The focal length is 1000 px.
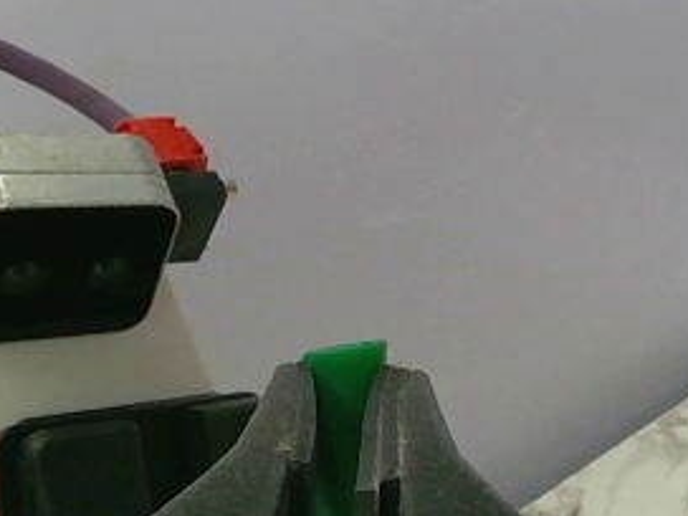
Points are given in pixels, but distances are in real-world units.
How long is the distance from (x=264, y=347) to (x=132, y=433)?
51.3cm

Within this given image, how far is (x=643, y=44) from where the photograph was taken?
749 millimetres

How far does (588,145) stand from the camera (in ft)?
2.457

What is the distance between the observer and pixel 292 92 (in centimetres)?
70.0

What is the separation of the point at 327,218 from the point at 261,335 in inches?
3.74

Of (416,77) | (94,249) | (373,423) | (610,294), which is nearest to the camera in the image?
(373,423)

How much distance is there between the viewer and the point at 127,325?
23.0 centimetres

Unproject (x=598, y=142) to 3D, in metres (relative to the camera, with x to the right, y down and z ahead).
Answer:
(0.194, -0.088, 0.750)

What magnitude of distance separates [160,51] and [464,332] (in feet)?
0.973

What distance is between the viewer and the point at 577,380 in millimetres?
768

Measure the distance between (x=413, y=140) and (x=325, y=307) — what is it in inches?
5.37

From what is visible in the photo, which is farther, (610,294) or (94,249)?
(610,294)

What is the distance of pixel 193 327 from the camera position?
0.705 m

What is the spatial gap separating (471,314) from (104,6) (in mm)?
338

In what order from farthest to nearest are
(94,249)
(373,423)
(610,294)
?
(610,294)
(94,249)
(373,423)

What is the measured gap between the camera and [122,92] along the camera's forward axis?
0.676 metres

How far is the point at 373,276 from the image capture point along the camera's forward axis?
0.727 m

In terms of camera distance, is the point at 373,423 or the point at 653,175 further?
the point at 653,175

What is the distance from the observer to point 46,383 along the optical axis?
21.9 cm

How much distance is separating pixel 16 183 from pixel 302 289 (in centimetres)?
52.5

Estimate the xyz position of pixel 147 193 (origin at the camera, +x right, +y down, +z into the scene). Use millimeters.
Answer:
(-40, -13, 207)

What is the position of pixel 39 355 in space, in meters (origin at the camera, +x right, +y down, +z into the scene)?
(-0.066, 0.021, 0.220)
